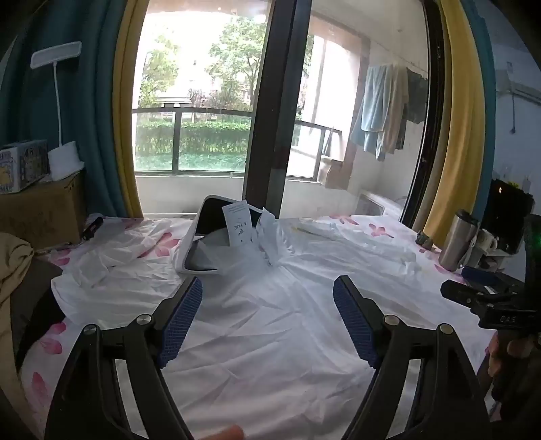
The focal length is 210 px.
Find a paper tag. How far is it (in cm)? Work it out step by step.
Location: (235, 213)
Opposite edges: (234, 203), (242, 242)
Apparent span = sqrt((242 - 234)^2 + (242 - 203)^2) = 40 px
Physical span ≈ 8.1 cm
Depth = focal length * physical span / apparent span = 210 * 8.1 / 40 = 42.5 cm
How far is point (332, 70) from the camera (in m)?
1.773
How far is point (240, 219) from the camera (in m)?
0.414
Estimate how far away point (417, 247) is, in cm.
50.9
